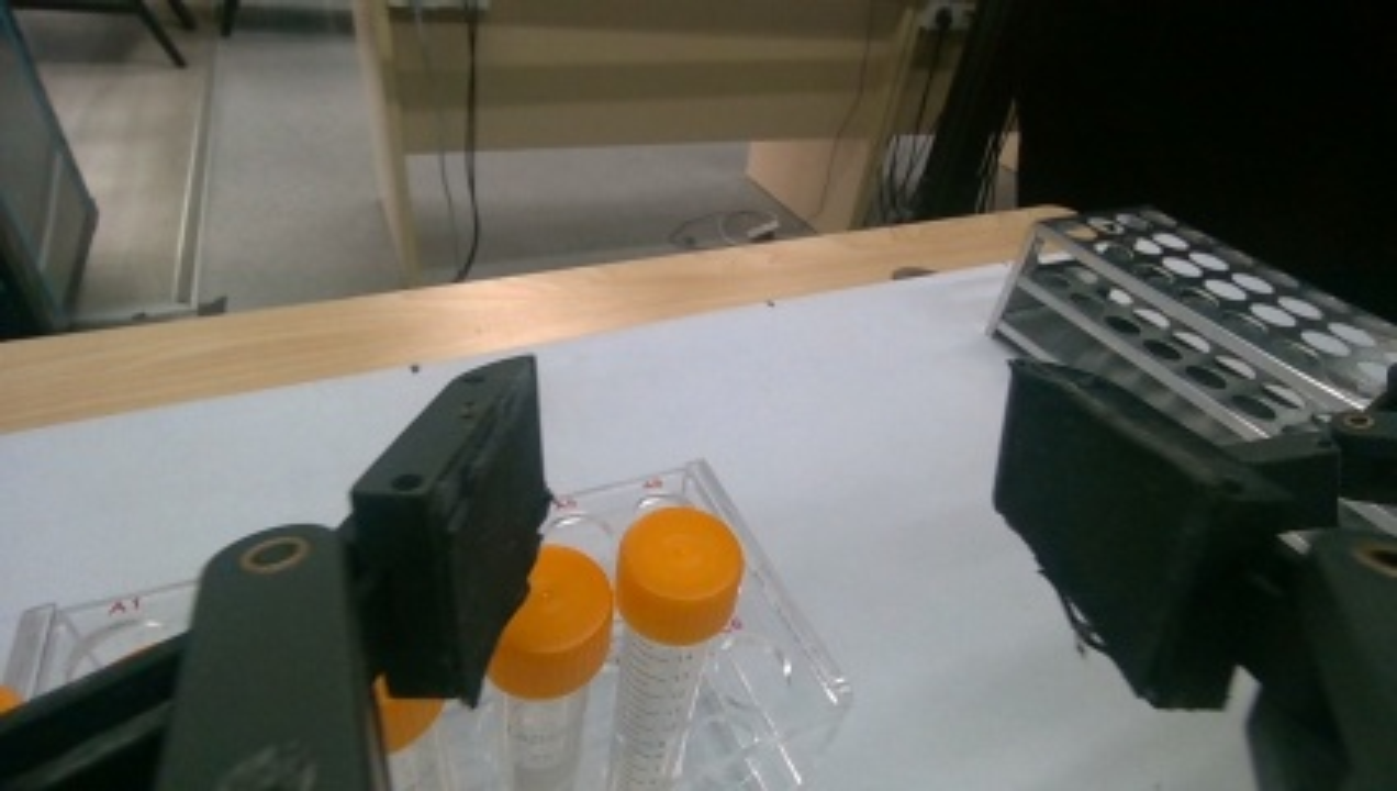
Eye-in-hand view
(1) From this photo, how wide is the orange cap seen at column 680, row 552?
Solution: 20 mm
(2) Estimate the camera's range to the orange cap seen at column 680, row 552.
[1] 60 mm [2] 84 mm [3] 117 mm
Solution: 3
